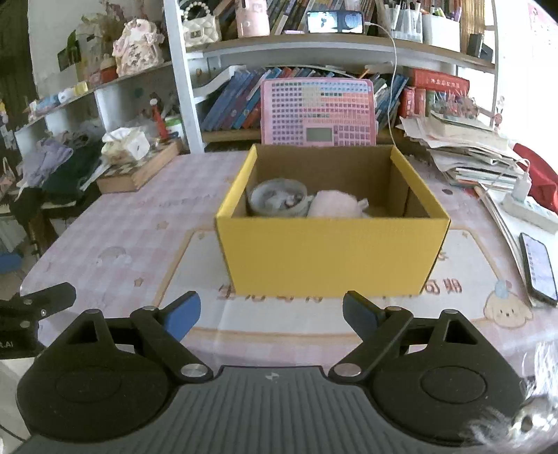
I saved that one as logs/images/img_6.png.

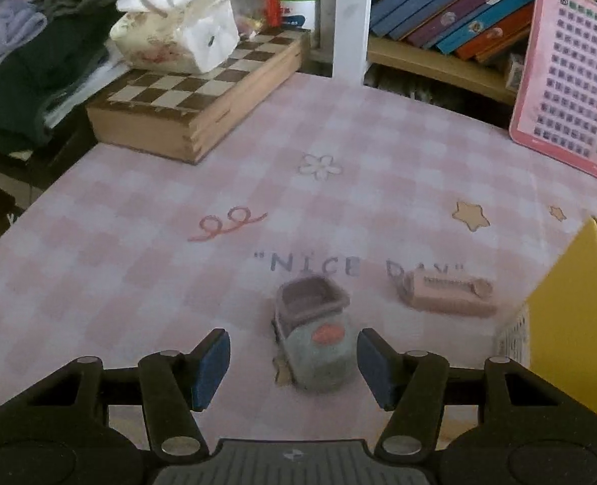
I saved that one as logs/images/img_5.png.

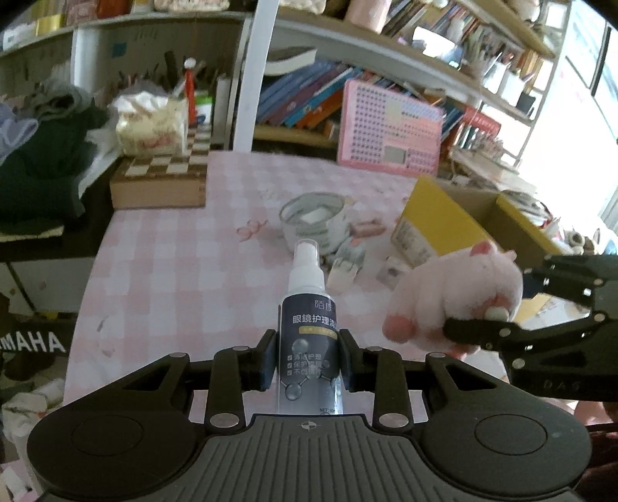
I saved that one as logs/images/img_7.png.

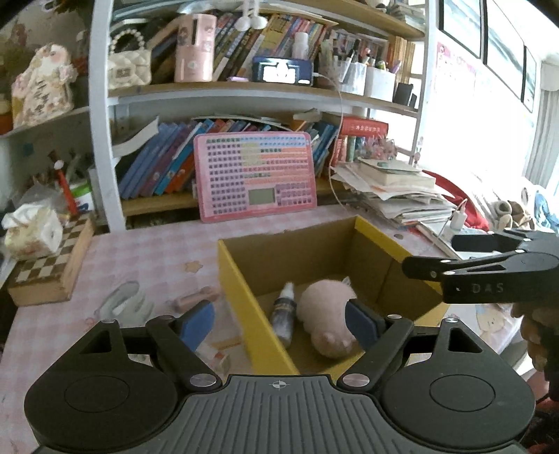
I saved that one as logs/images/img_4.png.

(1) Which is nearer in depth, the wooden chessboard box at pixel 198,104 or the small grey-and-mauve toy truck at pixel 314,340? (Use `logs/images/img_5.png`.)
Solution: Looks like the small grey-and-mauve toy truck.
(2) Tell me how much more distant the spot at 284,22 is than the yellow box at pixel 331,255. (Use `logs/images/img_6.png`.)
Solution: The spot at 284,22 is 11.7 inches farther back.
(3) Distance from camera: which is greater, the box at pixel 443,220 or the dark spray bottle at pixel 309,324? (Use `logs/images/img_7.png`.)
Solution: I'd go with the box.
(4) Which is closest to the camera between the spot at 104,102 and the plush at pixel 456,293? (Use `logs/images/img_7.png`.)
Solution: Pretty sure it's the plush at pixel 456,293.
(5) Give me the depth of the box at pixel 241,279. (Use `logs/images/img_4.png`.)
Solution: About 10.7 inches from the camera.
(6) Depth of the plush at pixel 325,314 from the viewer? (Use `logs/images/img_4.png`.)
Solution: I'd estimate 12.1 inches.
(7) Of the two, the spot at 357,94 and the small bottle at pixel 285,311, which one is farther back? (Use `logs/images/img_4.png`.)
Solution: The spot at 357,94 is further away.
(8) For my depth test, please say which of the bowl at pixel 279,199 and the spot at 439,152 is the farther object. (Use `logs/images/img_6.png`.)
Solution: I'd go with the spot at 439,152.
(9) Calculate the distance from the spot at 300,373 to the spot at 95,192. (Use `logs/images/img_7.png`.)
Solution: 15.9 inches or so.
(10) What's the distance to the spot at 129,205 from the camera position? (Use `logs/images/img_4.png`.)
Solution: 23.3 inches or so.
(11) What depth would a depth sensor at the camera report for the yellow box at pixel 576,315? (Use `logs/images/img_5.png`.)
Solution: It's about 5.3 inches away.
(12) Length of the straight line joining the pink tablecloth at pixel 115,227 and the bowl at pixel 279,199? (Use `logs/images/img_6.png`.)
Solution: About 14.1 inches, straight-line.
